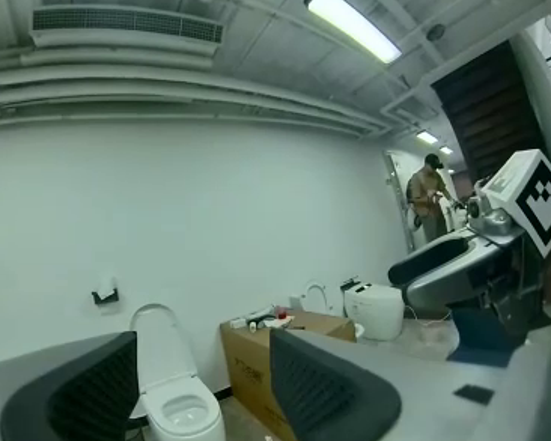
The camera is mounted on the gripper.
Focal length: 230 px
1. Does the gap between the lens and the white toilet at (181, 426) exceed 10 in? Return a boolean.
True
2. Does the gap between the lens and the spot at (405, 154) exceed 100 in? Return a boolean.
True
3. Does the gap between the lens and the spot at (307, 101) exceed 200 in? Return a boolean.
False
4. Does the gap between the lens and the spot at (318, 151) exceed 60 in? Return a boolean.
True
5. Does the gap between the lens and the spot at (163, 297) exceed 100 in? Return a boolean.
False
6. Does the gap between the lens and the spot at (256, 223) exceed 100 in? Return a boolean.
False
